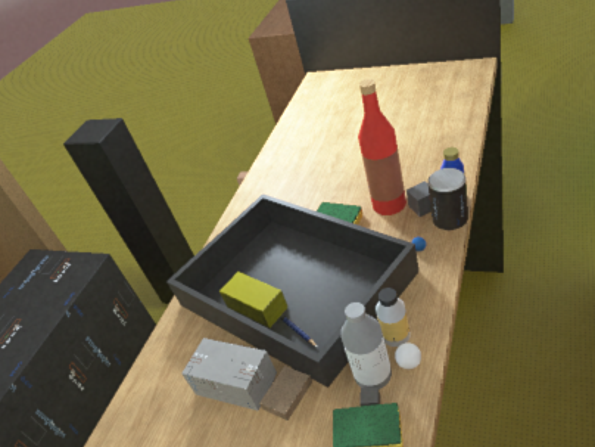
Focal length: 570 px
How far from the camera would you say the bottle seen at <365, 348> is? [m] Digits only. -> 0.851
Estimate the distance between the camera and the sponge seen at <367, 430>. [m] Digits only. -> 0.842
Estimate depth: the box seen at <230, 373>. [m] Digits only. -> 0.939
Could you figure out which of the point at <426, 196> and the point at <442, 372> is farther away? -> point at <426, 196>
what's the gap in depth from the point at <383, 317> to the point at <201, 307>
[m] Digits only. -> 0.179
Give me the range from the camera to the point at <335, 248>. [m] Digits only. -> 1.201
What's the distance from my viewpoint to the point at <254, 376>? [m] Digits only. -> 0.926
